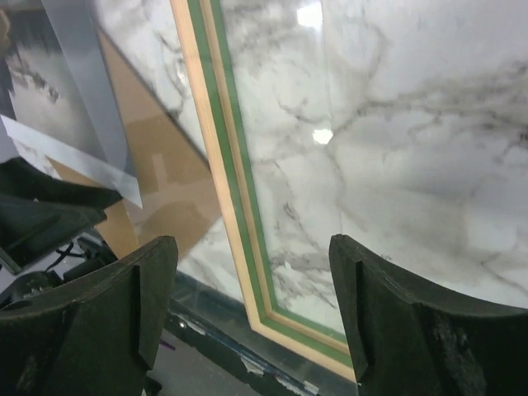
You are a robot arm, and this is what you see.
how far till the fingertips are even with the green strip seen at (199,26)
0.122 m forward.
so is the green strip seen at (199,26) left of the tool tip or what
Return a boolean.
true
